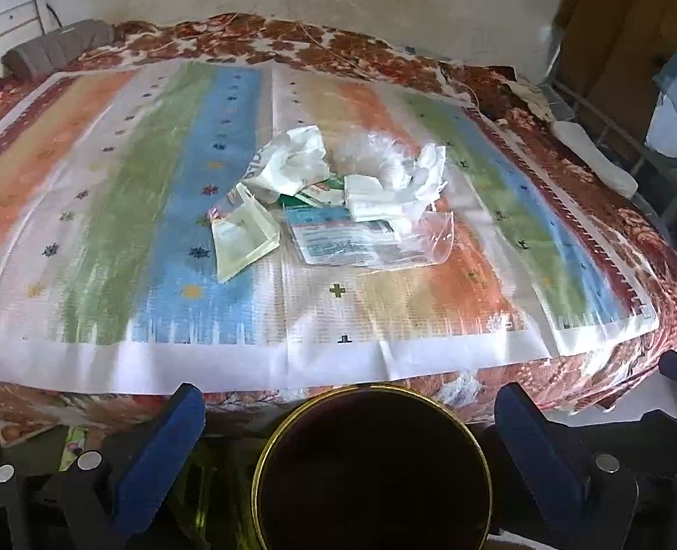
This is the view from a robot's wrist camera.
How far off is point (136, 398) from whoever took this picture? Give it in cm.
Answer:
27.2 cm
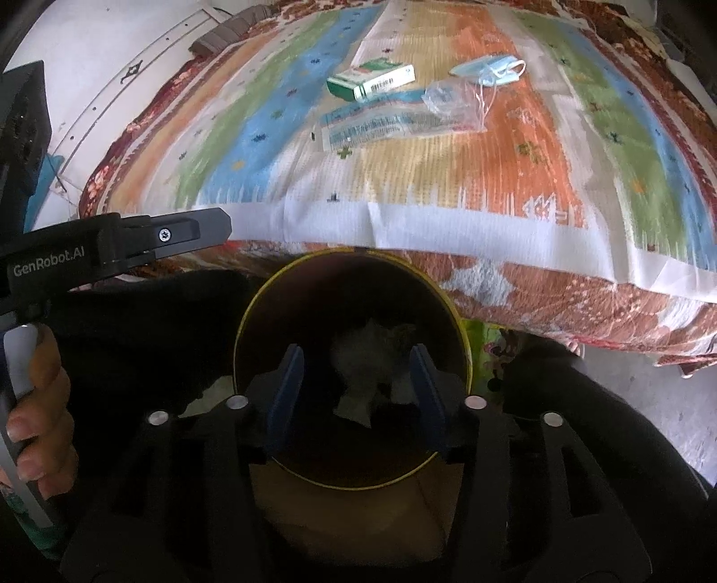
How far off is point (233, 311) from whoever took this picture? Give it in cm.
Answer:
38.2 cm
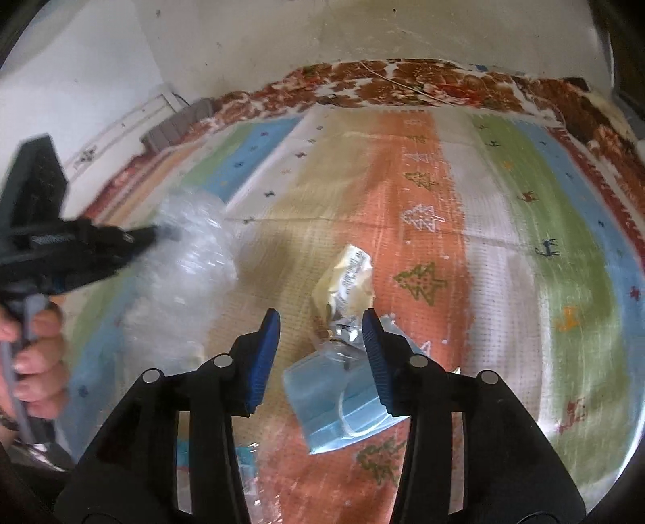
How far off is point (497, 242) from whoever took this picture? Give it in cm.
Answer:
18.8 cm
